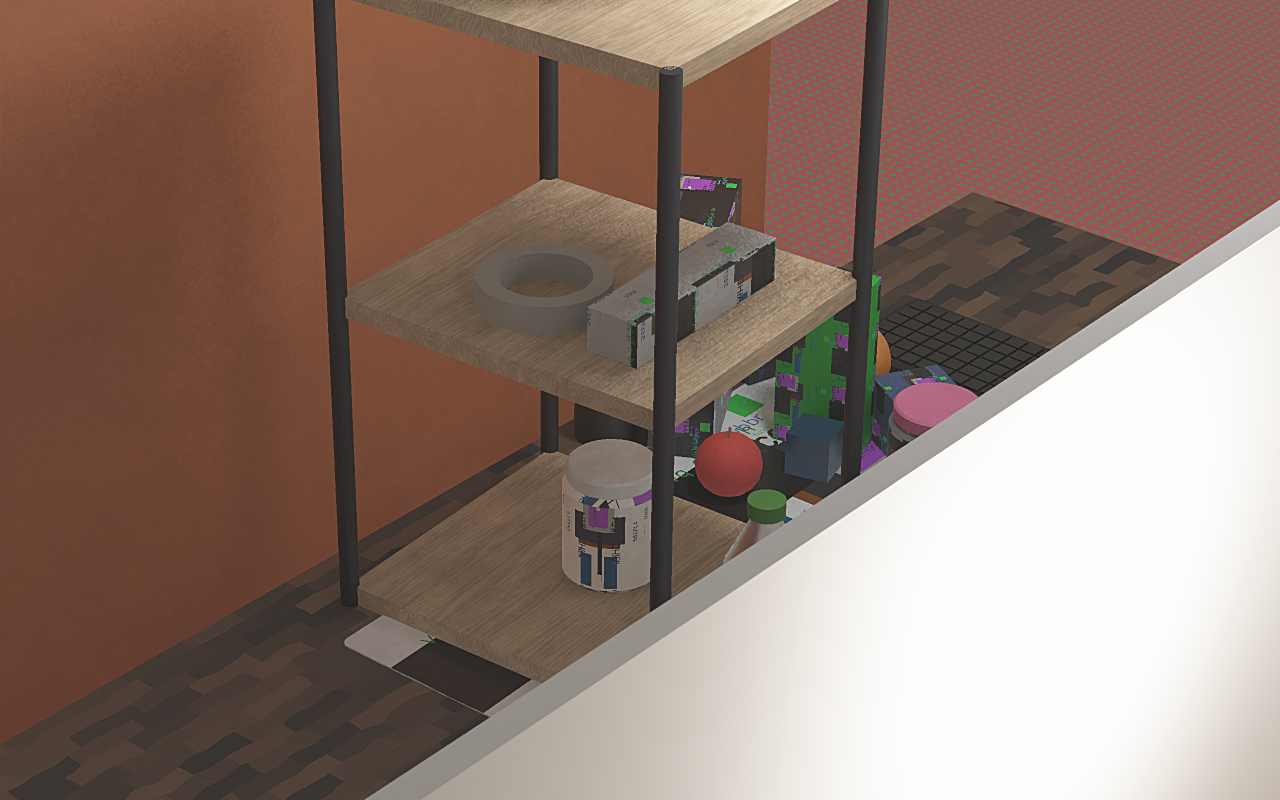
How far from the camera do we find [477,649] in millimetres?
2292

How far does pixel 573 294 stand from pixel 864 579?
0.634 metres

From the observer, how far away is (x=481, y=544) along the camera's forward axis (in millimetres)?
2411

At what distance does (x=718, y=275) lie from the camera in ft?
7.145

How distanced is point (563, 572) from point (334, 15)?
53.5 centimetres

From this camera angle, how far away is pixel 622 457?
2331 mm

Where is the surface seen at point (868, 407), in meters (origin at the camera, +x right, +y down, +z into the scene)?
(0.208, 0.007, 2.571)

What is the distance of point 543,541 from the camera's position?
7.926 feet

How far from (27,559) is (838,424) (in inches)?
29.24

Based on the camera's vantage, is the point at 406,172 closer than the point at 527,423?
Yes

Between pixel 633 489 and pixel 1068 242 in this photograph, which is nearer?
pixel 633 489

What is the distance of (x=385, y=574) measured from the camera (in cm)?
236.8

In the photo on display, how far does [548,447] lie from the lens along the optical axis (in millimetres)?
2541

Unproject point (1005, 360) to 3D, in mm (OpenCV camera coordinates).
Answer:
(350, -38, 2708)

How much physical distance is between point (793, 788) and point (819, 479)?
0.942 m

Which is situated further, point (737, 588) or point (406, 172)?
point (406, 172)

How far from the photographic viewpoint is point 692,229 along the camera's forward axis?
2331mm
